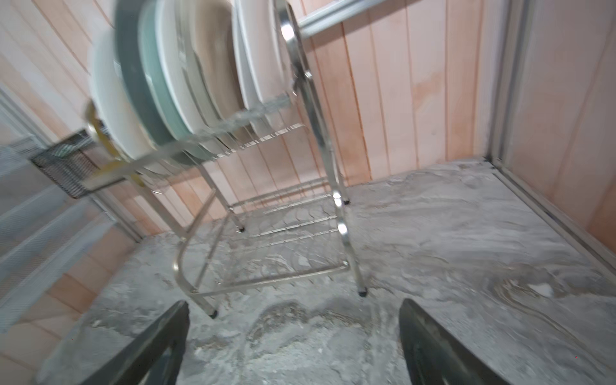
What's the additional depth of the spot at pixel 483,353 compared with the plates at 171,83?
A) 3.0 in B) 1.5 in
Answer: B
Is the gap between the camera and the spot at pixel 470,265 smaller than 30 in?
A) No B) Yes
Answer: B
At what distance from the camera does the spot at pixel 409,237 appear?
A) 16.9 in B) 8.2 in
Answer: A
